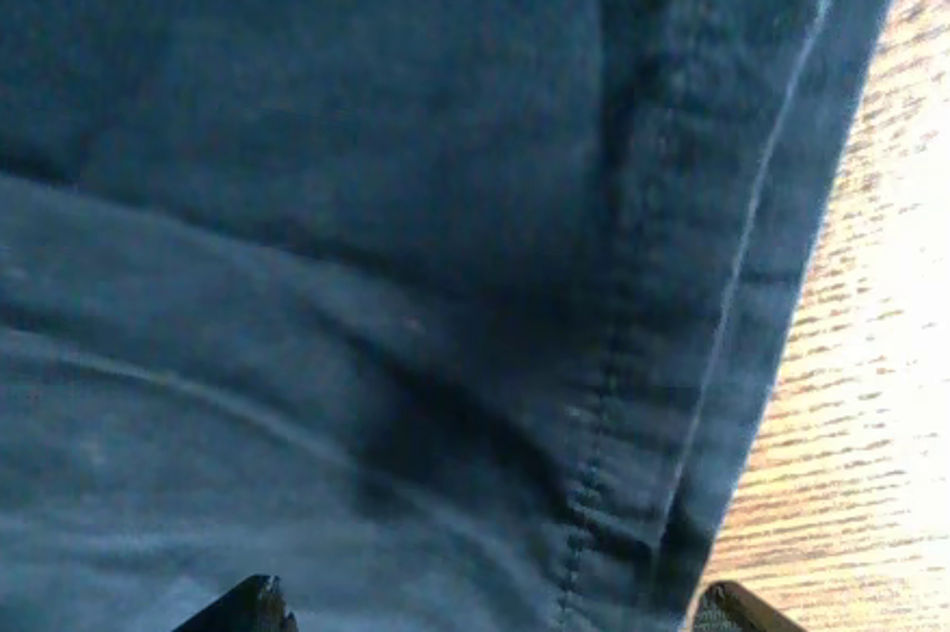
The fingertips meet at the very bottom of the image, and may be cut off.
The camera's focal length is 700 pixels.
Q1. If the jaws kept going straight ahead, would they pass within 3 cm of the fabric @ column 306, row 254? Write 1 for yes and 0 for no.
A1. 0

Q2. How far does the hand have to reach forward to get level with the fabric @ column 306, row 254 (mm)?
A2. Approximately 13 mm.

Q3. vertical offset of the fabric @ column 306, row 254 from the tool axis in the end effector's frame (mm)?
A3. 46 mm up.

